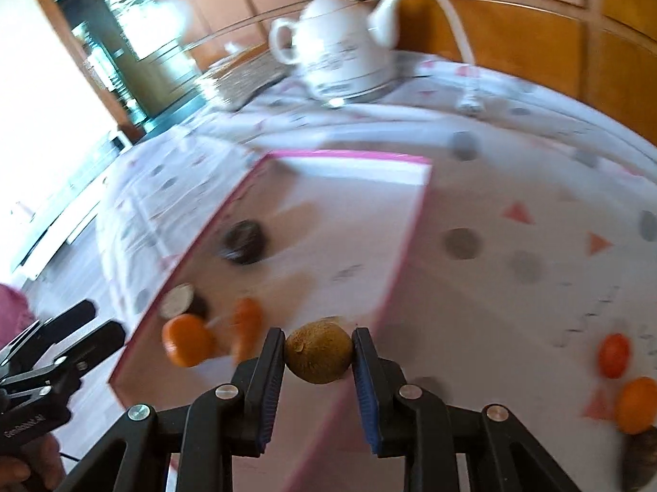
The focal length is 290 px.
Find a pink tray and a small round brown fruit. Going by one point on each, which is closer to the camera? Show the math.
Pink tray: at (337, 160), depth ≈ 28.2 cm
Small round brown fruit: at (318, 358), depth ≈ 10.4 cm
Comparison: 10.4 < 28.2
Answer: small round brown fruit
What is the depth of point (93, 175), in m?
1.858
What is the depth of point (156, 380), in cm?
21.9
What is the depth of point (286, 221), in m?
0.281
